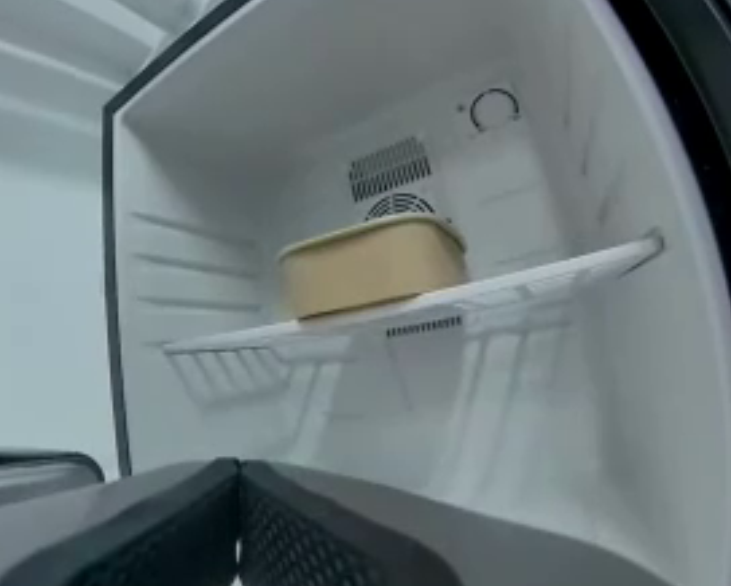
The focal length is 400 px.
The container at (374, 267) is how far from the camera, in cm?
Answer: Roughly 24.1 centimetres.
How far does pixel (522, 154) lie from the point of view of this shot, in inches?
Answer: Its depth is about 14.9 inches.
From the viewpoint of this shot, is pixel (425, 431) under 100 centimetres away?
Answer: yes
